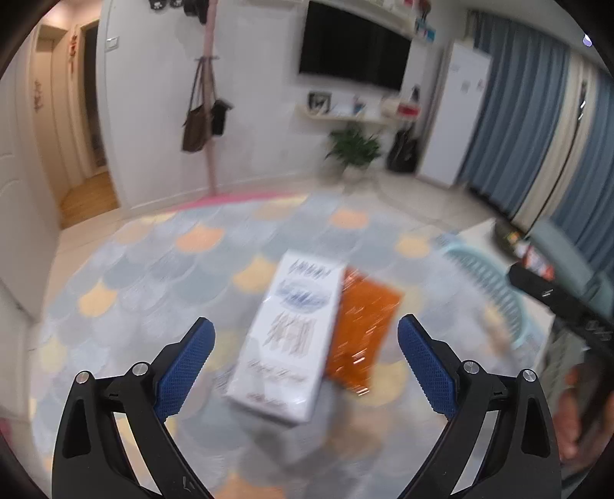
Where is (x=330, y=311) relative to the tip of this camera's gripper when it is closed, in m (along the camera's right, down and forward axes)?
(0.017, 0.007, 0.041)

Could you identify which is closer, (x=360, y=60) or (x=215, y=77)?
(x=215, y=77)

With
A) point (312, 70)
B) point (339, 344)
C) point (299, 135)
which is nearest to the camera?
point (339, 344)

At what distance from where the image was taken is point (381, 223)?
0.33m

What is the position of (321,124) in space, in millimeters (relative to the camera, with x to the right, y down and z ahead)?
(111, -1073, 1740)

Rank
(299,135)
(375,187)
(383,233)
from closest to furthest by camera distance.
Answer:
1. (383,233)
2. (299,135)
3. (375,187)

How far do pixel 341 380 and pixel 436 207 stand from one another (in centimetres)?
229.6

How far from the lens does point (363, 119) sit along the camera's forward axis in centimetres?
178.1

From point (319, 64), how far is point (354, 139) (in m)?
0.71

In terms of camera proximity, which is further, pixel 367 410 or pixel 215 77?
pixel 215 77

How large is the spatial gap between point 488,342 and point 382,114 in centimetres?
233.2

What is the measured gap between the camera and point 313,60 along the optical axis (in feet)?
4.13

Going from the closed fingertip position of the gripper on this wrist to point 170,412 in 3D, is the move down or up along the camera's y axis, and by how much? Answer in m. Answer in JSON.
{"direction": "down", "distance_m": 0.020}

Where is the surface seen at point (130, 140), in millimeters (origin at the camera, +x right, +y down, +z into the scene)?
(-1168, -755, 1093)

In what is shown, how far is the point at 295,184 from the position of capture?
1918 mm

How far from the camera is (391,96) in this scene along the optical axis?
1819 mm

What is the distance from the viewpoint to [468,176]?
233.7 cm

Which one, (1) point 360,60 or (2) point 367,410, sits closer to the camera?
(2) point 367,410

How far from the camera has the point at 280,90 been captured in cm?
139.4

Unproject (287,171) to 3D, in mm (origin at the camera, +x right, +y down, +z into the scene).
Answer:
(-172, -702, 1905)

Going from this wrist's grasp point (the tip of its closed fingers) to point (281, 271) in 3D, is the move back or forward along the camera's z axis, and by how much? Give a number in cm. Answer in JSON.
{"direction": "forward", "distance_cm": 6.0}

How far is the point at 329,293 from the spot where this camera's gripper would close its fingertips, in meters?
0.05

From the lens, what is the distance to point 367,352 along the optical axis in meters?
0.19

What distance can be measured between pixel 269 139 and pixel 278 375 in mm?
1797

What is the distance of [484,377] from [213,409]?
0.18 metres

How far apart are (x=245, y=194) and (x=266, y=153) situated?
14.23 inches

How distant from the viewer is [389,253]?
0.28 metres
